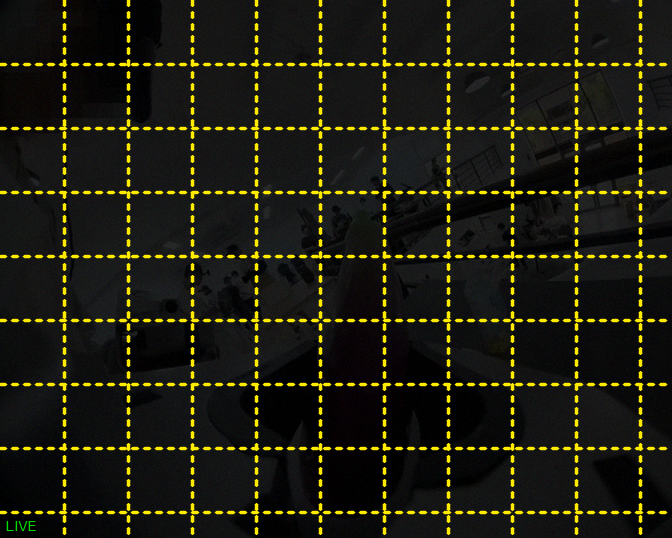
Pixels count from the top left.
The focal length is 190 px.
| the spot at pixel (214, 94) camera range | 6.1 ft. |
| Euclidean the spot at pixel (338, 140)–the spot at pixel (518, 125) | 19.9 ft. |
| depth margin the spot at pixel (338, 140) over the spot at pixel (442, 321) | 7.3 ft. |
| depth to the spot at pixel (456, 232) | 11.7 ft. |
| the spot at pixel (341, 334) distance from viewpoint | 0.3 ft. |
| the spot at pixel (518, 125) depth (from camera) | 11.1 ft. |
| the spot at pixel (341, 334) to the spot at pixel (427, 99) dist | 18.7 ft. |
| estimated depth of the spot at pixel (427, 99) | 10.9 ft. |
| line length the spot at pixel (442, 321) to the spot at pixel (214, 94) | 11.6 ft. |
